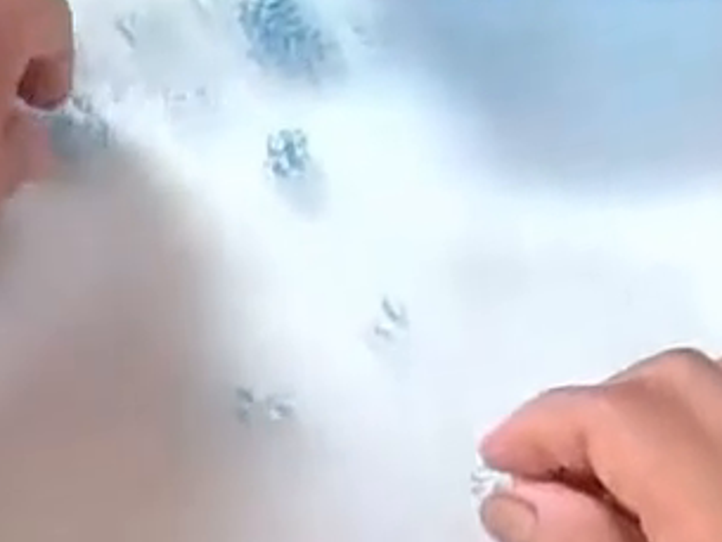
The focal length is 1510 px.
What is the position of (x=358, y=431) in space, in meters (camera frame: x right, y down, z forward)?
(-0.001, 0.038, 0.364)

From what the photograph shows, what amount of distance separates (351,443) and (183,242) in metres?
0.07

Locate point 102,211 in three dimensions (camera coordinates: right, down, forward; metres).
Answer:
(-0.065, -0.015, 0.384)

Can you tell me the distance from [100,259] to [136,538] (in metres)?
0.07

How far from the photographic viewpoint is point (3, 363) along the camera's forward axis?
367 mm

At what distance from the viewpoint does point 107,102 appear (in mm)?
396

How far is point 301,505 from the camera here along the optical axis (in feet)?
1.17

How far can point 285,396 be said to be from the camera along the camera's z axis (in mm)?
366

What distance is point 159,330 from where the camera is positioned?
14.69 inches

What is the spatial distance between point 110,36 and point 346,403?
0.399 ft

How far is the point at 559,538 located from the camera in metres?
0.33

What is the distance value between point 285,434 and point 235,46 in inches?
4.28

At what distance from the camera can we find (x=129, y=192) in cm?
38.6

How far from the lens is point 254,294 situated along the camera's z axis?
0.38 meters

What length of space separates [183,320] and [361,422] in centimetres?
5.1

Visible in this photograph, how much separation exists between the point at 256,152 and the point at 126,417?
0.249ft

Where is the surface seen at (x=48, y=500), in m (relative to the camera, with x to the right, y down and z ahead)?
(-0.073, 0.053, 0.358)

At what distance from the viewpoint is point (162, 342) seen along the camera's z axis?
0.37 meters
